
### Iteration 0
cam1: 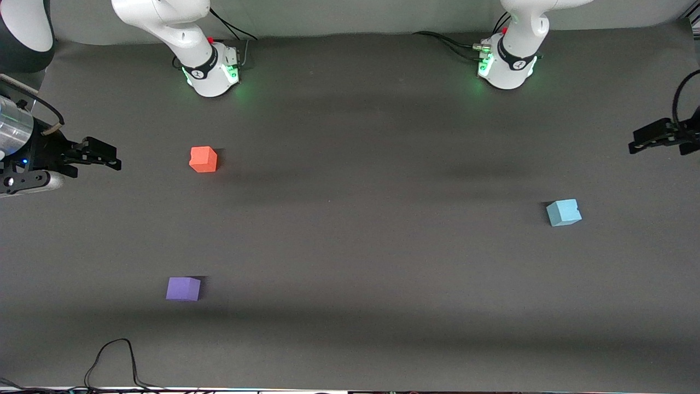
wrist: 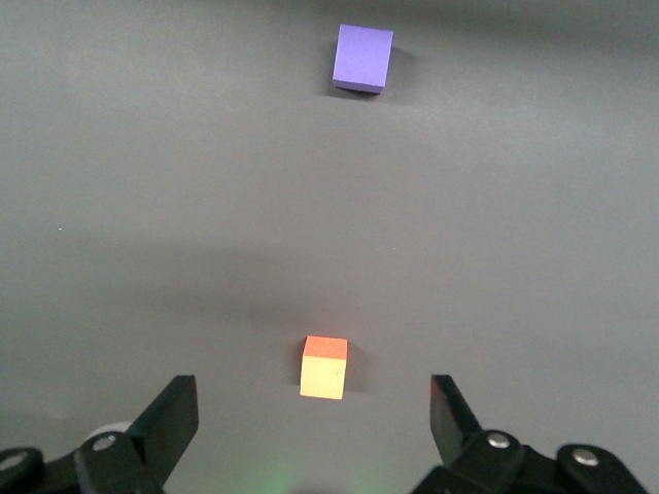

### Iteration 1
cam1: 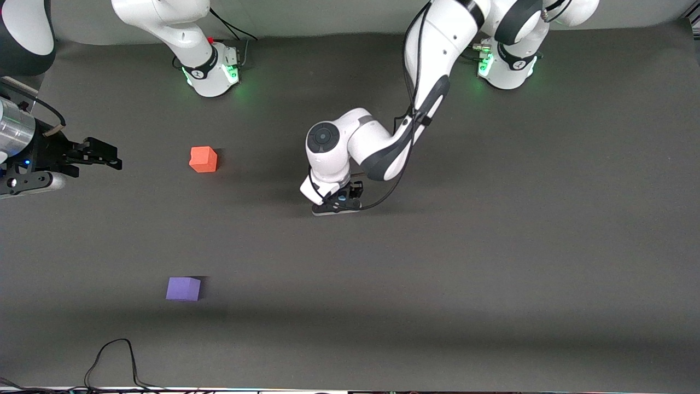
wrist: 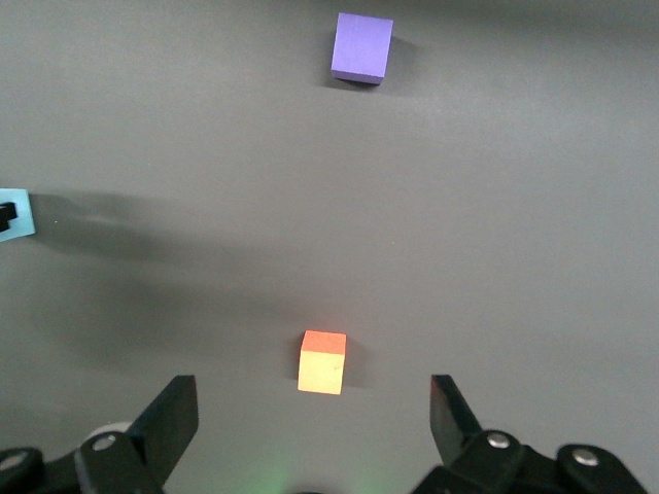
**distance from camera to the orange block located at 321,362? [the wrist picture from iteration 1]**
Roughly 54.6 centimetres

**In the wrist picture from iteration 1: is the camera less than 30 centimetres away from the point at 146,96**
No

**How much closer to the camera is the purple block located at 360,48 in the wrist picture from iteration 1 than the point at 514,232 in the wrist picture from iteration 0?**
10.1 centimetres

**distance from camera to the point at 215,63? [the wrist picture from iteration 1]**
Roughly 50.7 centimetres

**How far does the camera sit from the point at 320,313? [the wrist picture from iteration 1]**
Roughly 58.5 centimetres

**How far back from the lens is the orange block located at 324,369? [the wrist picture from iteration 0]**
Roughly 55.1 centimetres

